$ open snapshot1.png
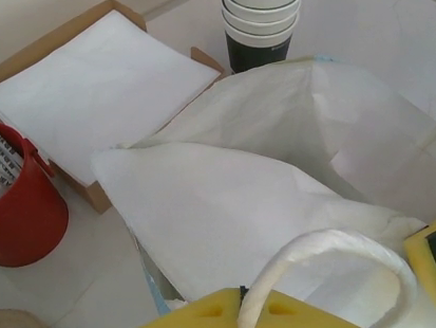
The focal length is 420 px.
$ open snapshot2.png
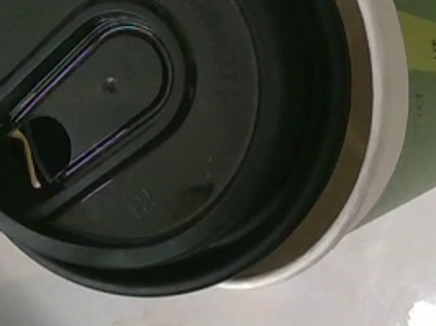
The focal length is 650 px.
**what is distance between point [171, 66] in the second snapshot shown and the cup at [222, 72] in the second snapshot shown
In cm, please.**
1.0 centimetres.

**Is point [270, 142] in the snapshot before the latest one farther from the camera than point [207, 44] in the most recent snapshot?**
Yes.

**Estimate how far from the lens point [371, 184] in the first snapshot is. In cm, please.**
20.5 centimetres.

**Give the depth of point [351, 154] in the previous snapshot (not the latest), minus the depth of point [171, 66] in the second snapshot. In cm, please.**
10.1 centimetres.

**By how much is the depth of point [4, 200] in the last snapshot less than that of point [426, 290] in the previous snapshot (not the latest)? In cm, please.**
2.5 centimetres.

